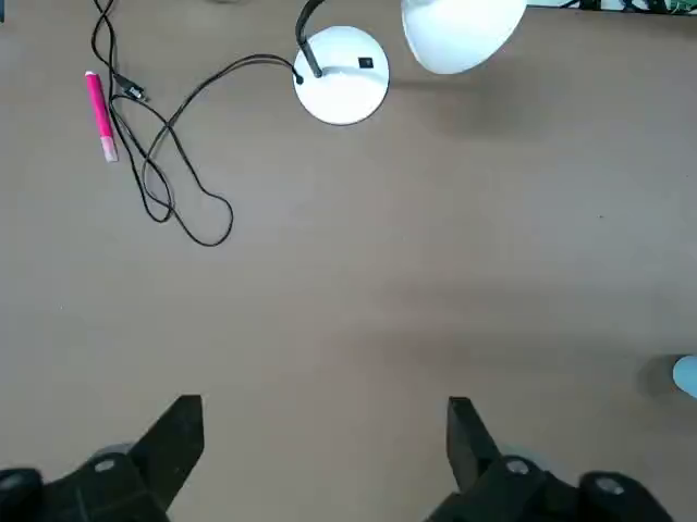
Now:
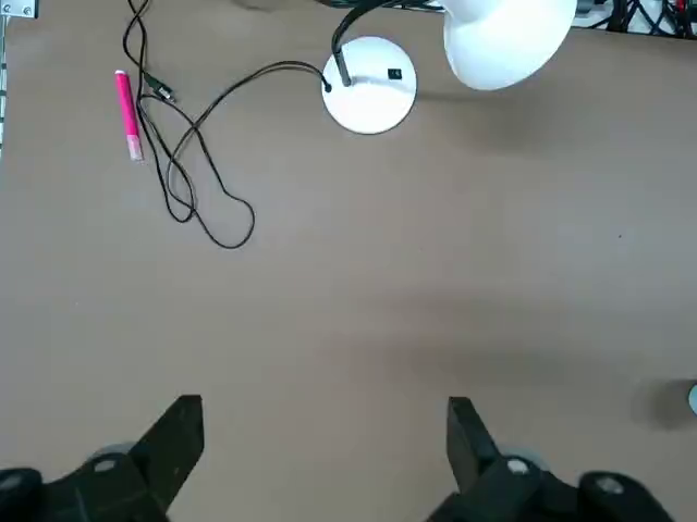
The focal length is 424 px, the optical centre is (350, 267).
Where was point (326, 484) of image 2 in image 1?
[317, 476]
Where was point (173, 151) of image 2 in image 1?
[148, 151]
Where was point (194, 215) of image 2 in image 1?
[172, 215]
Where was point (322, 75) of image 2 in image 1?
[293, 67]
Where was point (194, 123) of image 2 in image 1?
[167, 122]
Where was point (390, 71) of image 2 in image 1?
[361, 59]
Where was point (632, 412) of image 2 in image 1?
[618, 391]
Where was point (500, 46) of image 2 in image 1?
[457, 26]
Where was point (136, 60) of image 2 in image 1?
[106, 60]
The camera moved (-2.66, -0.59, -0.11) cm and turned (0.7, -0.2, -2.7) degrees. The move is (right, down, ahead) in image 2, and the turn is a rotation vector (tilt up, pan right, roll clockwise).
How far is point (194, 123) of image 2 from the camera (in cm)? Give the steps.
In image 1: (167, 122)
Lens distortion: small
With the camera's turn undone = (167, 122) rotated by (-0.7, 0.2, 2.7) degrees = (176, 120)
Shift in x = 176 − 194 = -18 px
Pixels from centre = 176 − 350 = -174 px
Depth = (focal length × move right − pixels from centre × move ahead) ÷ shift = (424 × (-2.66) − (-174) × (-0.11)) ÷ (-18) = (-1127.84 − 19.14) ÷ (-18) = -1146.98 ÷ (-18) = 63.7 cm
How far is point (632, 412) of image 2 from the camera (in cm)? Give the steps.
In image 1: (618, 391)
Lens distortion: small
With the camera's turn undone = (618, 391) rotated by (-0.7, 0.2, 2.7) degrees = (615, 410)
Shift in x = 615 − 632 = -17 px
Pixels from centre = 615 − 350 = 265 px
Depth = (focal length × move right − pixels from centre × move ahead) ÷ shift = (424 × (-2.66) − 265 × (-0.11)) ÷ (-17) = (-1127.84 − (-29.15)) ÷ (-17) = -1098.69 ÷ (-17) = 64.6 cm
